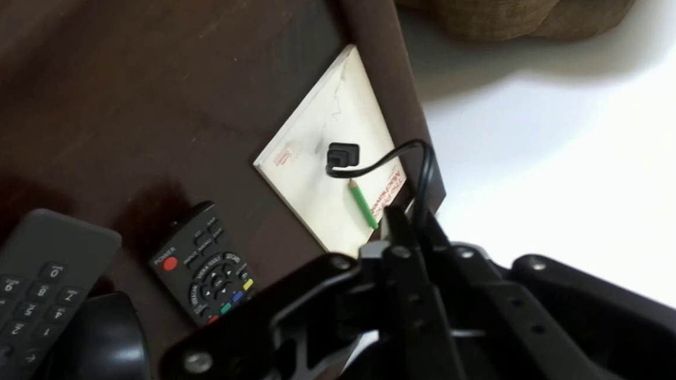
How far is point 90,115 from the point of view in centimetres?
20.0

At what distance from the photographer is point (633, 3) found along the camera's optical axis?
62.2cm

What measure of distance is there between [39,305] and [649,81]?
69.5cm

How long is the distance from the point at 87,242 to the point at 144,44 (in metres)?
0.099

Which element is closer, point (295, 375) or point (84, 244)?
point (295, 375)

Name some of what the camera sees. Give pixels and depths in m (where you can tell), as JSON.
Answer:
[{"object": "black power cord", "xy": [426, 168]}, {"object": "pale Machiavelli book", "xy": [305, 172], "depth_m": 0.339}]

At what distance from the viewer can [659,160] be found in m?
0.539

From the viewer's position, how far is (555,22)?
23.16 inches

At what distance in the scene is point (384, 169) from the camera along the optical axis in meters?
0.425

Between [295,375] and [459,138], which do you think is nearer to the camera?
[295,375]

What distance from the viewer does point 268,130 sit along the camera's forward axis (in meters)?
0.298

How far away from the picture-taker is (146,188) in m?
0.237

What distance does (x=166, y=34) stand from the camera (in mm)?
216

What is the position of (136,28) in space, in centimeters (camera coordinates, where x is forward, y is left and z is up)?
(20.3, 9.7, 7.7)

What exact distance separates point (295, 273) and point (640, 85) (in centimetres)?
64.1

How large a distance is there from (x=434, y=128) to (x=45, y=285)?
536 millimetres

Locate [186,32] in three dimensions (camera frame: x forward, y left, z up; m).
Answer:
(0.225, 0.080, 0.084)

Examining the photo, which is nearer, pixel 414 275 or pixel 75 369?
pixel 414 275
